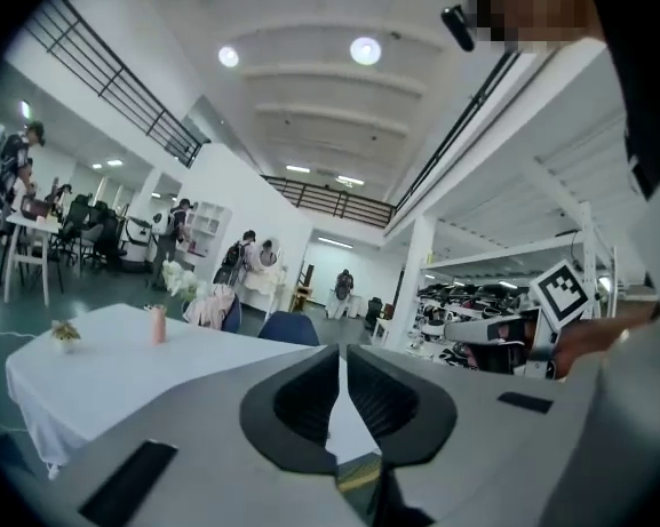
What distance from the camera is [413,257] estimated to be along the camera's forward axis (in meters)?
2.317

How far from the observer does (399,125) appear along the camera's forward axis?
4.262 meters

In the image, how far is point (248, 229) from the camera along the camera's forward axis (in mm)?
3392

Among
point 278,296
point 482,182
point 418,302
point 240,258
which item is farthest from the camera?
point 278,296

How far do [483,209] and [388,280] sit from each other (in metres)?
3.860

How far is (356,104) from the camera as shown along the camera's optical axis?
4058mm

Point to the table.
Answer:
(117, 350)

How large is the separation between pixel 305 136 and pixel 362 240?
486.5 centimetres

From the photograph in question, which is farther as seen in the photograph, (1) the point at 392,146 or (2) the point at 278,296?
(1) the point at 392,146

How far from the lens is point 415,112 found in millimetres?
3634

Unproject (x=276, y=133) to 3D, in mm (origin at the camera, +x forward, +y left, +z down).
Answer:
(5937, 2241, -5315)

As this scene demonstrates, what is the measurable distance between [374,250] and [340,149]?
169.70 inches

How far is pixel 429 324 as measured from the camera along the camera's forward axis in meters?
1.620

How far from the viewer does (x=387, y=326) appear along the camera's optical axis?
325.4 centimetres

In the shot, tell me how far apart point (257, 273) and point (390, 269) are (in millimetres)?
4206

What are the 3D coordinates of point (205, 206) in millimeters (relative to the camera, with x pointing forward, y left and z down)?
(3334, 2809, -1278)

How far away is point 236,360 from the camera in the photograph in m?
0.588

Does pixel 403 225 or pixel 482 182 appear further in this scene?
pixel 403 225
